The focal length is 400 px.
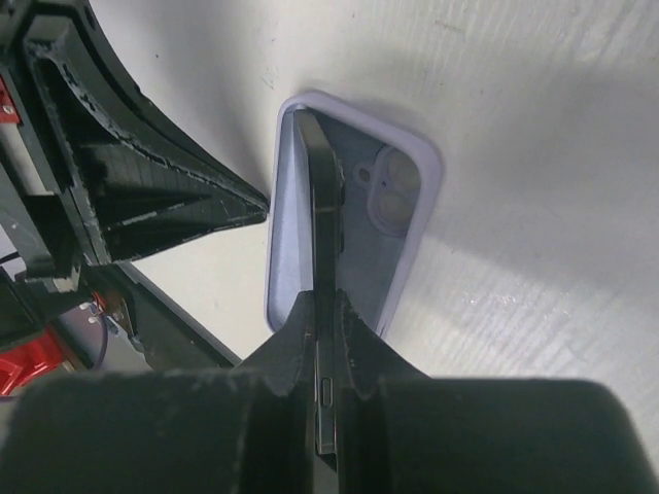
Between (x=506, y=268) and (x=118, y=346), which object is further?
(x=118, y=346)

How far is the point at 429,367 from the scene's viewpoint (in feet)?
0.644

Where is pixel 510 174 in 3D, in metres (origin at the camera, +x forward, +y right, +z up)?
(0.133, 0.060, 0.026)

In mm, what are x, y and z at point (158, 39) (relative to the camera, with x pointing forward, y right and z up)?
(216, -94, 116)

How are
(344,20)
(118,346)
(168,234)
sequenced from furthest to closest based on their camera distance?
(118,346), (168,234), (344,20)

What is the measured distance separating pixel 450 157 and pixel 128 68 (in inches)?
8.36

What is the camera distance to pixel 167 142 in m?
0.166

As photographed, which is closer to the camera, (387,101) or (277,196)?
(387,101)

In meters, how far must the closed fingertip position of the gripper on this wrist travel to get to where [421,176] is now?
0.058

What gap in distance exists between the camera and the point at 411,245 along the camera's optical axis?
16.8 centimetres

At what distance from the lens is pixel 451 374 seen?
18.9cm

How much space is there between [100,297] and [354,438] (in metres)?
0.492

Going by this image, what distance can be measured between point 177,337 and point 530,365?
0.324 m

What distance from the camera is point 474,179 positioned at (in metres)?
0.141

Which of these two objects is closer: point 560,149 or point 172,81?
point 560,149

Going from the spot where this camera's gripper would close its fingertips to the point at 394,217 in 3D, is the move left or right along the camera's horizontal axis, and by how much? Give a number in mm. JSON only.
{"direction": "right", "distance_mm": 28}

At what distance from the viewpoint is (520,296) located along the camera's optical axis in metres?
0.149

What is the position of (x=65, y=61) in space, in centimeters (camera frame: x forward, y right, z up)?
(12.1, -8.1, 5.8)

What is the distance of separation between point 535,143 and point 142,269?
35.4 cm

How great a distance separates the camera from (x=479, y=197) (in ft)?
0.468

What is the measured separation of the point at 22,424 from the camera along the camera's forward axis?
3.1 cm

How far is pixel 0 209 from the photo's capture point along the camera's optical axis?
0.139 meters

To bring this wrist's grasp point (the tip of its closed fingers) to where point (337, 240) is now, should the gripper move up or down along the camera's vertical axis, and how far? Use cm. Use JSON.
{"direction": "up", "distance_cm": 2.1}

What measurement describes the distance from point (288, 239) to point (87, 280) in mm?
354

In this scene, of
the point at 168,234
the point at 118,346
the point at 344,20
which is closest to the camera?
the point at 344,20

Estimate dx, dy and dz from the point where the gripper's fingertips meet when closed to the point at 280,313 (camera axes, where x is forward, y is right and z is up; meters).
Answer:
(0.102, -0.030, -0.021)

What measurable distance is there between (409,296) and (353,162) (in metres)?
0.066
